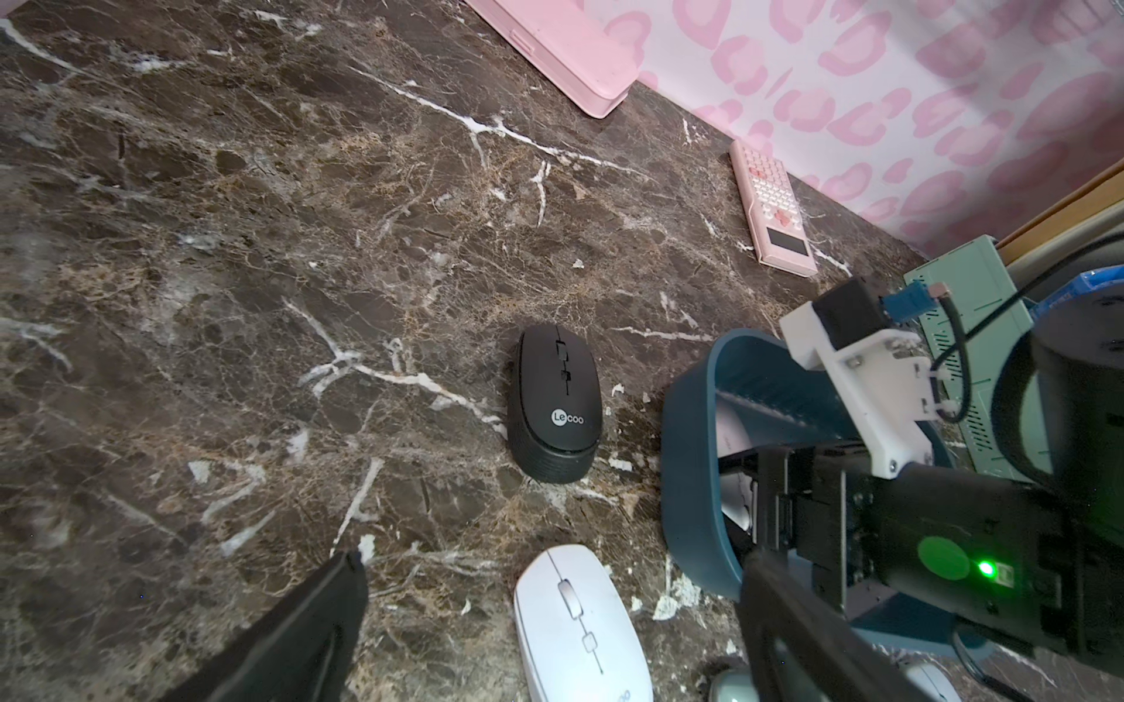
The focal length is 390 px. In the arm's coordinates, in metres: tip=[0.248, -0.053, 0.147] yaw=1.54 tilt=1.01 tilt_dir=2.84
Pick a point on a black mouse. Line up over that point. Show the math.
Black mouse: at (557, 407)
Where the gripper would land: (448, 573)
Error right in the picture: about 0.048 m
Error up in the picture: about 0.081 m
Picture right, in the arm's axes = (cos(yaw), sin(yaw)) = (cos(1.54), sin(1.54)) = (0.031, 1.000)
Picture up, in the arm's axes = (-sin(yaw), cos(yaw)) = (-1.000, 0.031)
Move = error right * picture right + error up * picture up = 0.048 * (0.031, 1.000) + 0.081 * (-1.000, 0.031) = (-0.080, 0.051) m
New position = tip + move = (0.248, -0.053) + (-0.080, 0.051) = (0.168, -0.002) m
Distance to move = sqrt((-0.080)^2 + 0.051^2) = 0.095 m
Lined up before moving (within 0.02 m)? 0.095 >= 0.02, so no
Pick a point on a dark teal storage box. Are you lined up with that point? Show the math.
Dark teal storage box: at (686, 480)
Where the gripper would land: (448, 573)
Error right in the picture: about 0.125 m
Error up in the picture: about 0.044 m
Picture right, in the arm's axes = (cos(yaw), sin(yaw)) = (cos(1.54), sin(1.54)) = (0.031, 1.000)
Picture up, in the arm's axes = (-sin(yaw), cos(yaw)) = (-1.000, 0.031)
Move = error right * picture right + error up * picture up = 0.125 * (0.031, 1.000) + 0.044 * (-1.000, 0.031) = (-0.040, 0.126) m
New position = tip + move = (0.248, -0.053) + (-0.040, 0.126) = (0.208, 0.073) m
Distance to move = sqrt((-0.040)^2 + 0.126^2) = 0.132 m
Lined up (within 0.02 m)? 0.132 >= 0.02, so no
